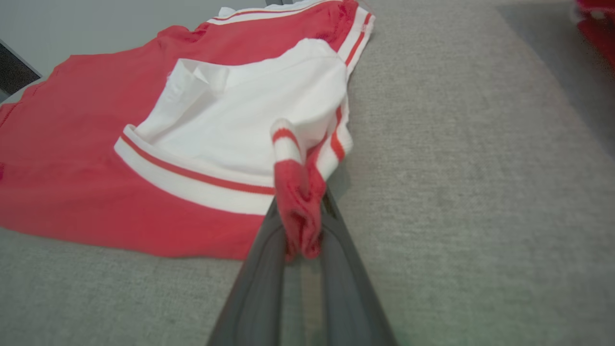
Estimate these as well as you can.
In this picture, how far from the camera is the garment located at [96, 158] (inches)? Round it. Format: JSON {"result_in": 6}
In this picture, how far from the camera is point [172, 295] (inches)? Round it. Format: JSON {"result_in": 4}
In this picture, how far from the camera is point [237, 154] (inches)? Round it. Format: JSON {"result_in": 5}
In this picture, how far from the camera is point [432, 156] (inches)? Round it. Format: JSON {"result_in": 4}
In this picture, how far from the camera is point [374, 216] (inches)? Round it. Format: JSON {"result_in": 4}
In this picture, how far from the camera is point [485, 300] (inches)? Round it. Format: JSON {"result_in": 3}
